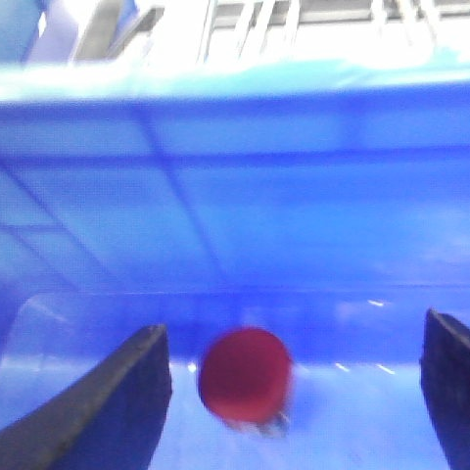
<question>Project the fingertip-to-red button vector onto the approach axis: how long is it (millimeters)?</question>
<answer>~58 mm</answer>
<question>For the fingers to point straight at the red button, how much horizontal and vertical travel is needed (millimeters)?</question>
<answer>Left 19 mm, down 53 mm</answer>
